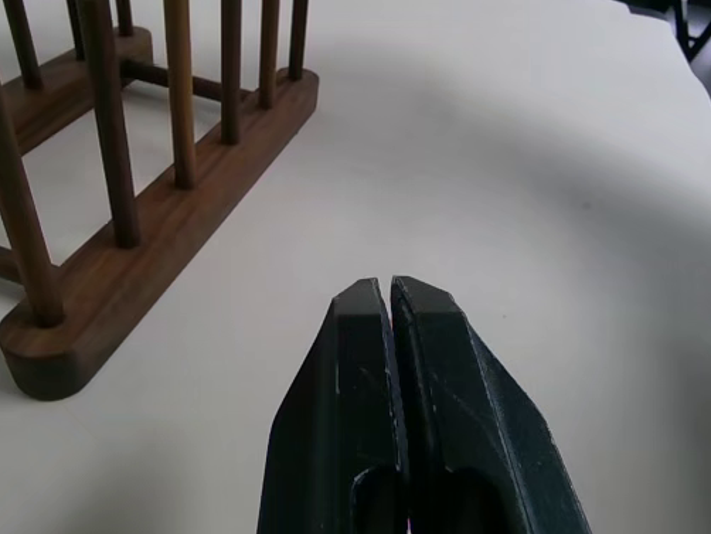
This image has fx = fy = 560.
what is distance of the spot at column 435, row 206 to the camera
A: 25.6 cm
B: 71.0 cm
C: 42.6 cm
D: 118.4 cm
A
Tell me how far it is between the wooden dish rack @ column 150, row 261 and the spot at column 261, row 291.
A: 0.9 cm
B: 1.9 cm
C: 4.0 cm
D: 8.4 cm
C
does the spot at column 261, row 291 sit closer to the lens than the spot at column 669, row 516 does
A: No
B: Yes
A
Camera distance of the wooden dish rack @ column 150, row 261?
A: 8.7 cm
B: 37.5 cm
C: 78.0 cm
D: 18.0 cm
D
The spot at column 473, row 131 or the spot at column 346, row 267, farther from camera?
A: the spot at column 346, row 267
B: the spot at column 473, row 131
B
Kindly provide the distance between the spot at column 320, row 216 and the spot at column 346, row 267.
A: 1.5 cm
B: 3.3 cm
B
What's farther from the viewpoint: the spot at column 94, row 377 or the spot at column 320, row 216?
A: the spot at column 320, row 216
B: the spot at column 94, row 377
A
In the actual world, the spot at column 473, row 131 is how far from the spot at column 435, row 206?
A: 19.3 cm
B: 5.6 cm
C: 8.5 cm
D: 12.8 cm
C
